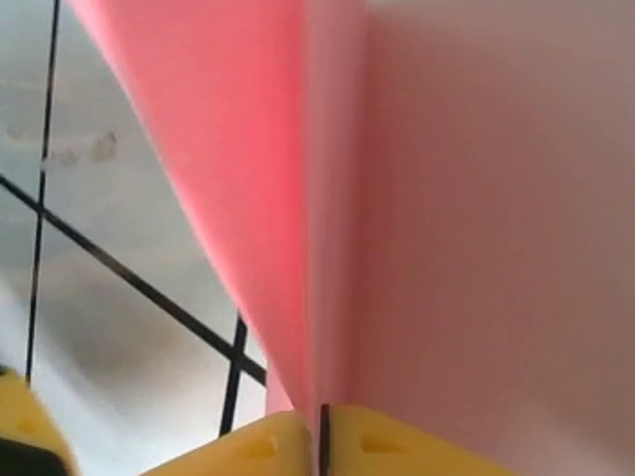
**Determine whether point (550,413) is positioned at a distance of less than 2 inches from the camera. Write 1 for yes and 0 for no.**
0

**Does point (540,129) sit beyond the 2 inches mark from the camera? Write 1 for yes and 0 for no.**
1

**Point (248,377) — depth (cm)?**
roughly 16.1 centimetres

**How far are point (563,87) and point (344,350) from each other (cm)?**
roughly 6.3 centimetres

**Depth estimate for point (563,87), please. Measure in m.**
roughly 0.103 metres

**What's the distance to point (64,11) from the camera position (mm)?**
roughly 200 millimetres

